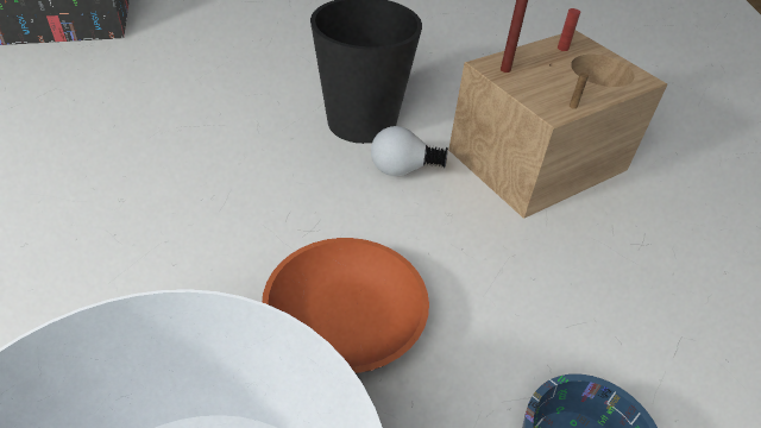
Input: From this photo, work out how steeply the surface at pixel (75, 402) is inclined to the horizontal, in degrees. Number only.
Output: 88
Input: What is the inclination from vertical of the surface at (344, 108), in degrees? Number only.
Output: 8
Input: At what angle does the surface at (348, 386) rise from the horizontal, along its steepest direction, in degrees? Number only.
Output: 90
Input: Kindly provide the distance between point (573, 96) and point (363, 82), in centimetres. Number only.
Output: 12.3
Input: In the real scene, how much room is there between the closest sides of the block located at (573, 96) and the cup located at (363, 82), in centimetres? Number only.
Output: 3.2
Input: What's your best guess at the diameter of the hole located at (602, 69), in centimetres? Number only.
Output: 3.8
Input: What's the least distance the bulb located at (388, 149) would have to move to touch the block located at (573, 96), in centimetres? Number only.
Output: 1.6
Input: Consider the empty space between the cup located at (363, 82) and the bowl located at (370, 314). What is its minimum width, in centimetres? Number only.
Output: 10.3
